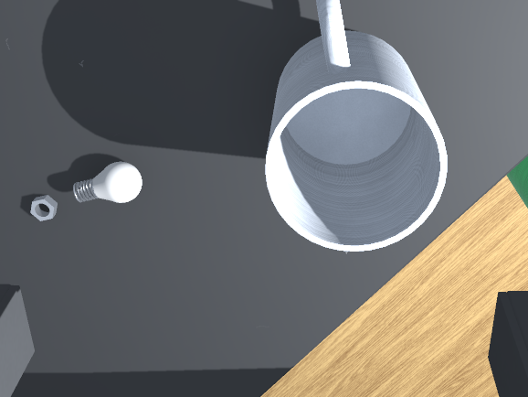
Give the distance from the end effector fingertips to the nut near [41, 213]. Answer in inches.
roughly 14 in

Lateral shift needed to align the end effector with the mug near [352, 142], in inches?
1 in right

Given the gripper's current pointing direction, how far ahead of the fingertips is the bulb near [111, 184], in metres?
roughly 0.27 m

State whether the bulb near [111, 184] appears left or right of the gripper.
left

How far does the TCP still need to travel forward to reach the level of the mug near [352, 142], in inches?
roughly 11 in

